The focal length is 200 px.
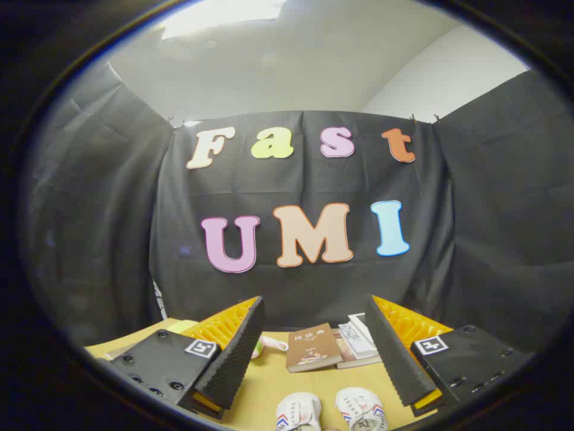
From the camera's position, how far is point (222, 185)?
1.042 meters

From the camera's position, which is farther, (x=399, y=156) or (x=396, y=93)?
(x=396, y=93)

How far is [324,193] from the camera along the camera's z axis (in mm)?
970

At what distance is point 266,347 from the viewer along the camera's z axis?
568 millimetres

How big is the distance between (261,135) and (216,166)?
1.131 ft

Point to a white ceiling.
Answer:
(266, 54)

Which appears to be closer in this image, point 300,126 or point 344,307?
point 344,307

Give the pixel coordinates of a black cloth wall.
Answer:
[314,179]

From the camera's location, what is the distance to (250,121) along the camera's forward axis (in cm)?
116.3

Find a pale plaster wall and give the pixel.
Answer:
(445, 72)

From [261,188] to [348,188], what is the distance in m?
0.449

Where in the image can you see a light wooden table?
(272,383)

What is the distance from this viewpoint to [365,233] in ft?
2.937

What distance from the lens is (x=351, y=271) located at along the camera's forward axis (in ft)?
2.811

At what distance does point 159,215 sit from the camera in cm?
97.3

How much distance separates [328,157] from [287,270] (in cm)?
71.4

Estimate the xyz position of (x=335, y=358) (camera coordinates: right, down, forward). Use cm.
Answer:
(11.1, 44.7, 38.7)

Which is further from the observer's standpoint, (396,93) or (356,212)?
(396,93)

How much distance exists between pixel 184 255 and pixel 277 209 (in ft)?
1.908

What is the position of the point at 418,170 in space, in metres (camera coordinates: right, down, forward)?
(0.726, -0.302, 0.897)

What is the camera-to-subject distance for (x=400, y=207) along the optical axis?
2.879ft
